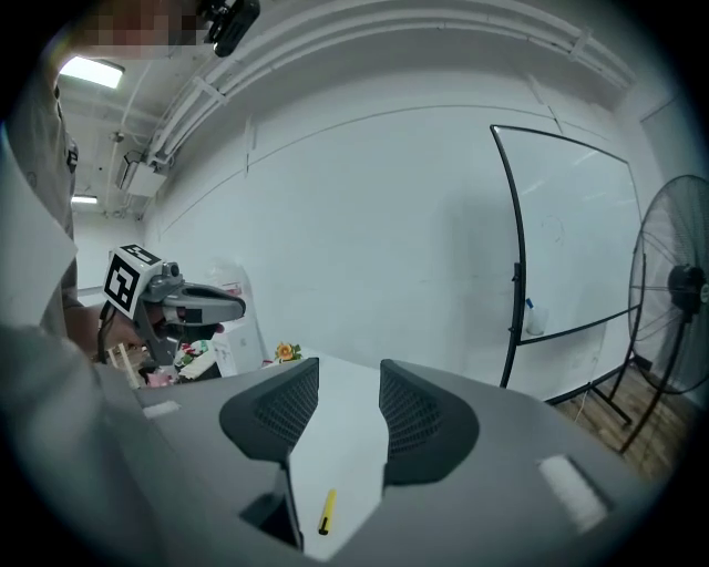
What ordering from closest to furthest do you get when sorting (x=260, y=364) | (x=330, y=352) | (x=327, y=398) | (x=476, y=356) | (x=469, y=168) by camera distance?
1. (x=327, y=398)
2. (x=469, y=168)
3. (x=476, y=356)
4. (x=330, y=352)
5. (x=260, y=364)

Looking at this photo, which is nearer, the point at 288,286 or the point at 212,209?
the point at 288,286

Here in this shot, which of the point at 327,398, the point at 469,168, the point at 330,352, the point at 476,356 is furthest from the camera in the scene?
the point at 330,352

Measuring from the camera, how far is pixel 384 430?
347mm

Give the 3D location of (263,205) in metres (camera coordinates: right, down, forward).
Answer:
(-0.683, -0.561, 1.105)

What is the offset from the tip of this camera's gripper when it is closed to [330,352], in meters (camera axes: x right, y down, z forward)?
(-0.151, 0.433, 0.957)

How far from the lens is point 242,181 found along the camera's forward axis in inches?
45.46

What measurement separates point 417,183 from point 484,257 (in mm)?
535

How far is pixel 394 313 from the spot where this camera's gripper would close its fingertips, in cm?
85.4

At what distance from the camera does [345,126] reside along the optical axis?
873 mm

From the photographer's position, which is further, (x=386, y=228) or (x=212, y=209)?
(x=212, y=209)

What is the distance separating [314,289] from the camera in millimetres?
1047

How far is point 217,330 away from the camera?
0.23 meters

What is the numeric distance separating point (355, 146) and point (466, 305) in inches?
44.53

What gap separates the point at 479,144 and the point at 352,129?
77.5 cm

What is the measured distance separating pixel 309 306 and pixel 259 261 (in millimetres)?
528

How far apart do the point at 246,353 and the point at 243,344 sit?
0.257ft

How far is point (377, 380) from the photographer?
570 millimetres

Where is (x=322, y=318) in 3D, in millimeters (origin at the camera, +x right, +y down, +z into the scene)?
(-202, 246, 1051)

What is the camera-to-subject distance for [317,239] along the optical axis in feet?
3.29

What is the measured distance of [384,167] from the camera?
841mm

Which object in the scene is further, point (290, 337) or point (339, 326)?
point (290, 337)

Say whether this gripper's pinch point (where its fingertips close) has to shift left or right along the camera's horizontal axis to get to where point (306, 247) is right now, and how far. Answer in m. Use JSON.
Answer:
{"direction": "left", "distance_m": 0.298}

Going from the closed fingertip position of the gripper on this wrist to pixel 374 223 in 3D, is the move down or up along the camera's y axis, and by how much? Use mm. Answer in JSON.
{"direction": "up", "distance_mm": 369}

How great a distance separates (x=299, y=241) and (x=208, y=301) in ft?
2.97

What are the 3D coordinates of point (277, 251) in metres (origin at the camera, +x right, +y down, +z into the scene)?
(-0.536, -0.198, 1.102)

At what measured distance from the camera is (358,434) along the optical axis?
0.34 meters
